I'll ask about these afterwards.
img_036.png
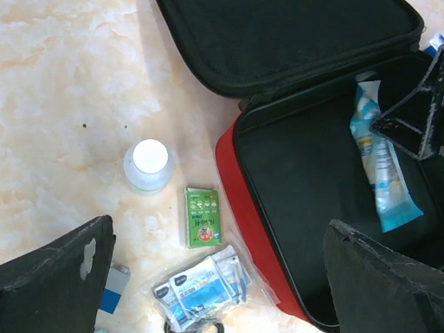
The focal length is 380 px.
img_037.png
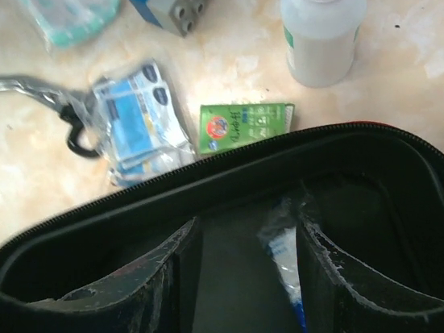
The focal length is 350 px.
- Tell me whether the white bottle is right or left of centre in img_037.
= right
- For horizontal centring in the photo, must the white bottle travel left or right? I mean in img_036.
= right
